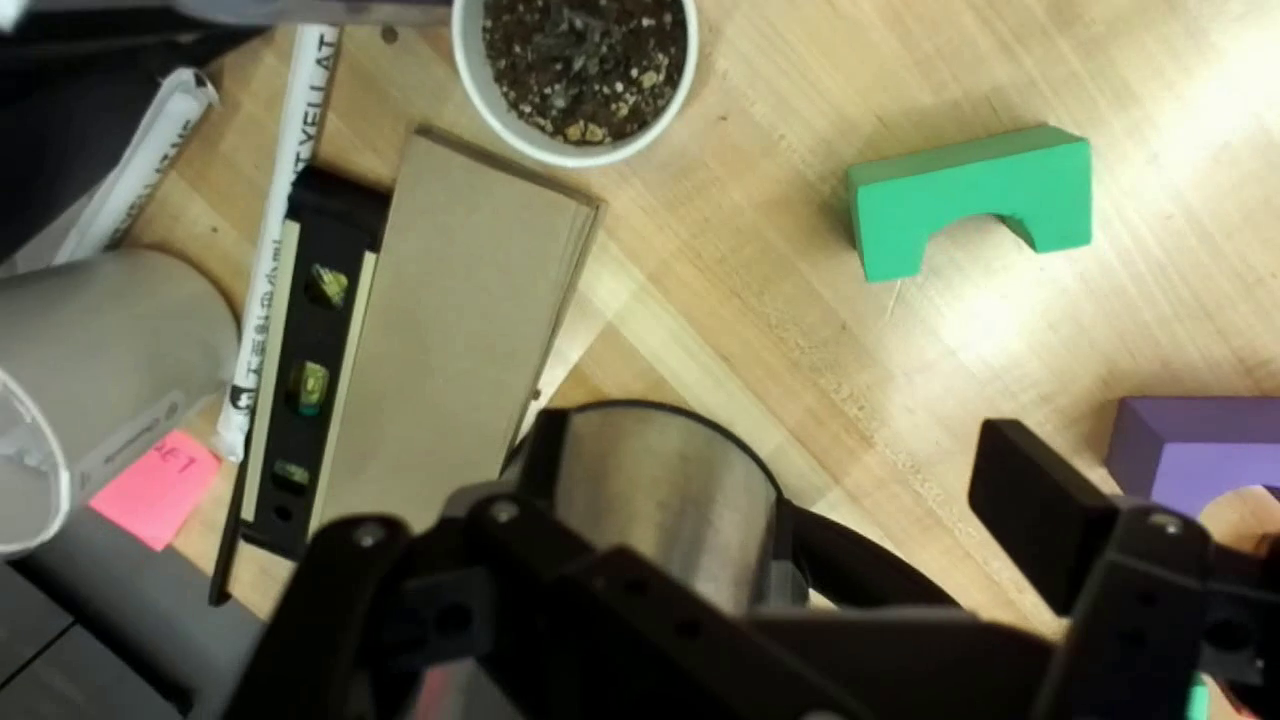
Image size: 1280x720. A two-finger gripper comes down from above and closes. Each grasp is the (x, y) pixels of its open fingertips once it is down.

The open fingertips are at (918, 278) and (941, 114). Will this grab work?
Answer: Yes

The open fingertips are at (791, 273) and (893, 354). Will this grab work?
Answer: No

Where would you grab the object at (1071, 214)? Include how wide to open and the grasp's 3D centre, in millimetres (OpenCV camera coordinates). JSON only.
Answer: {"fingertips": [[945, 117], [955, 229]], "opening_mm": 43, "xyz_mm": [117, -70, 277]}

